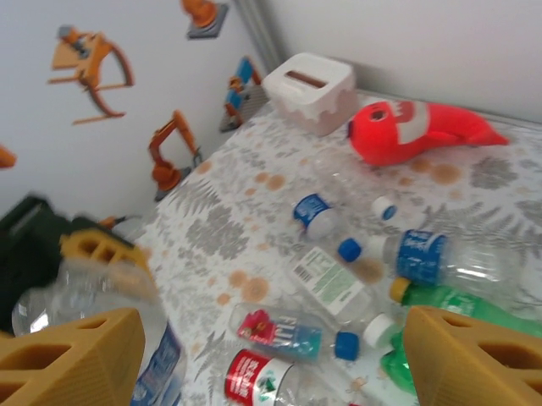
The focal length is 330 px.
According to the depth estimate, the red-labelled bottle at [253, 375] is thirty-seven centimetres from the camera.
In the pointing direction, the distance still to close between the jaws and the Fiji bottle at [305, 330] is twenty-two centimetres.
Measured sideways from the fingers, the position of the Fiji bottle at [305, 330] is four centimetres to the right.
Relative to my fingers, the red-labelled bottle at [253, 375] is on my left.
